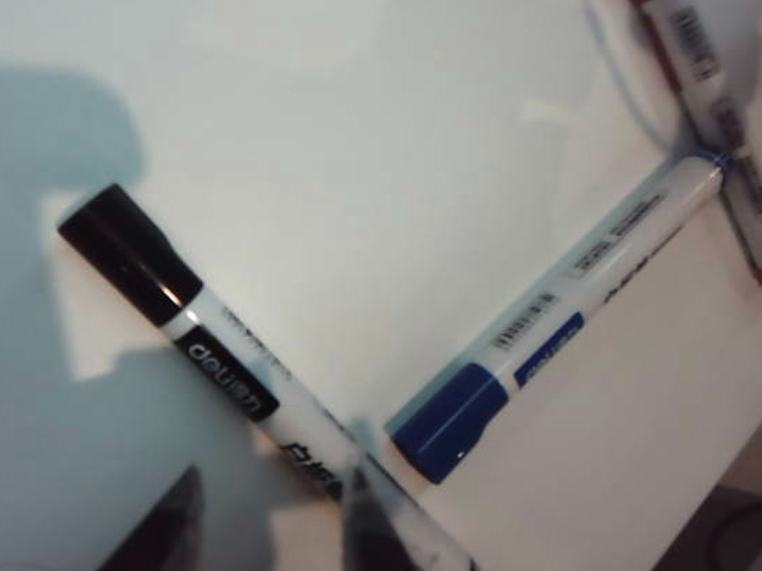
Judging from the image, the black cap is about 3 centimetres long.
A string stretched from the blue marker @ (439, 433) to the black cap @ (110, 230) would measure 10 centimetres.
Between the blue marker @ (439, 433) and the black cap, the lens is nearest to the black cap.
